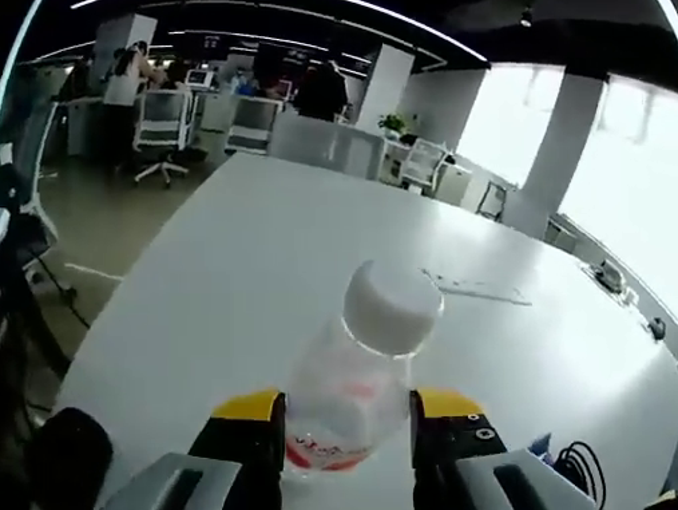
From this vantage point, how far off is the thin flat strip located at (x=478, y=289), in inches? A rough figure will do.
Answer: 20
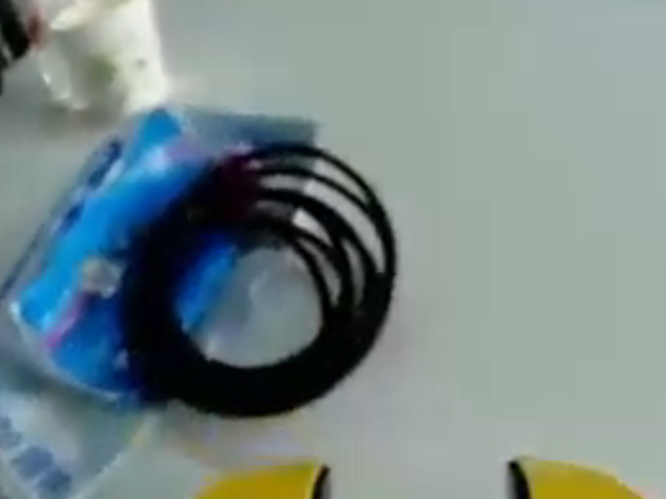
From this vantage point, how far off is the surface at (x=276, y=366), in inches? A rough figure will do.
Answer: 7
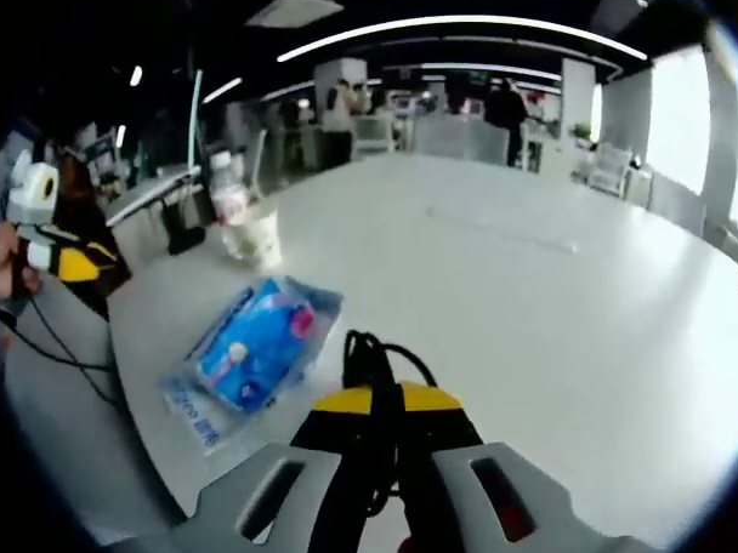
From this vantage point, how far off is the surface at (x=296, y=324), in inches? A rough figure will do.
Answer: 10
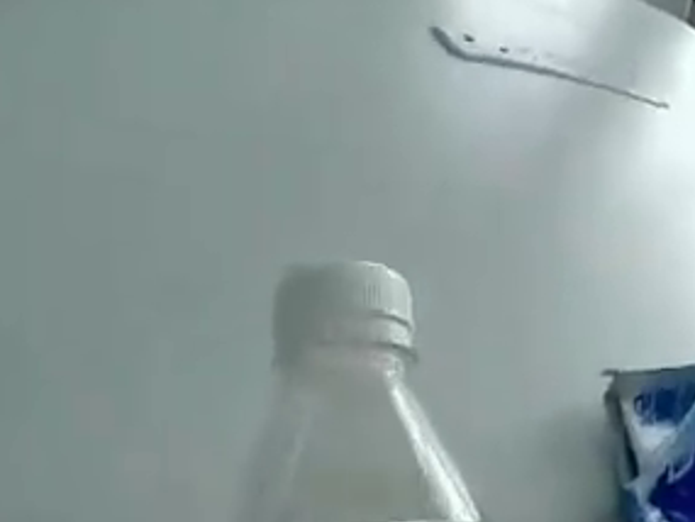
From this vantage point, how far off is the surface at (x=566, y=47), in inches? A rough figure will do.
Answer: 20
